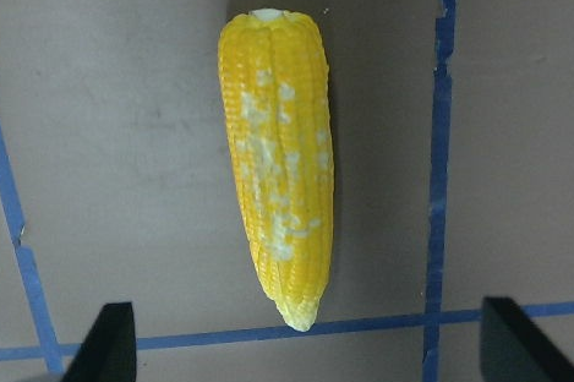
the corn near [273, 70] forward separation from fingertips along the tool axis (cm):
11.4
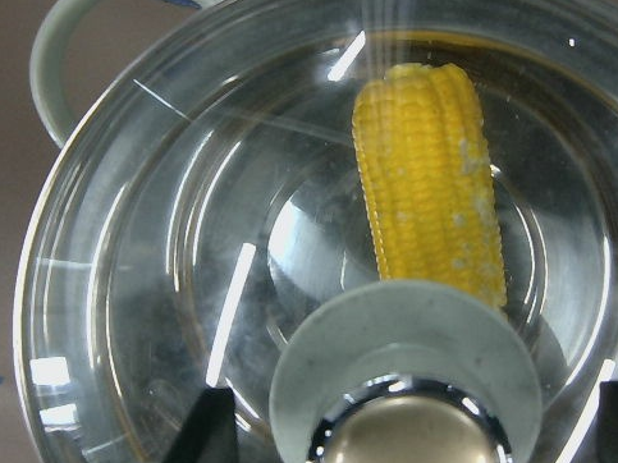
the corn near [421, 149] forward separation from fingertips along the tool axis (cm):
6.5
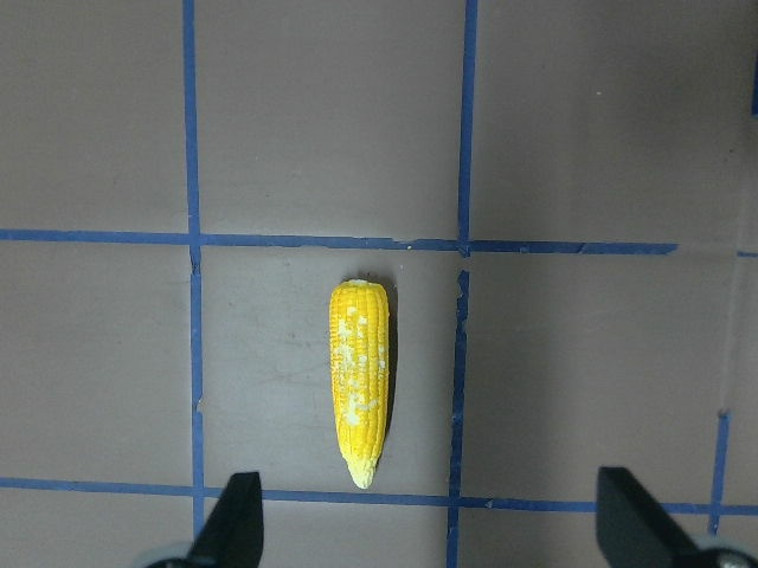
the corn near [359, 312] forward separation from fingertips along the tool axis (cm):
34.0
